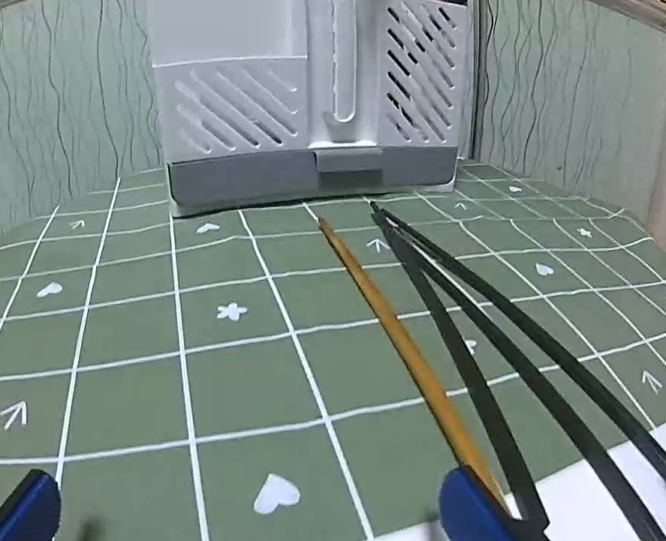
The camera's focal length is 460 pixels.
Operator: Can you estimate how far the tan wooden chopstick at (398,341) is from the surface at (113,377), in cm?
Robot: Approx. 12.1 cm
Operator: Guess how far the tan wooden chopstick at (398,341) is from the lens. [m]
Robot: Approx. 0.197 m
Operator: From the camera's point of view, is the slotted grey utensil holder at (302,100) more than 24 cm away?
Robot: Yes
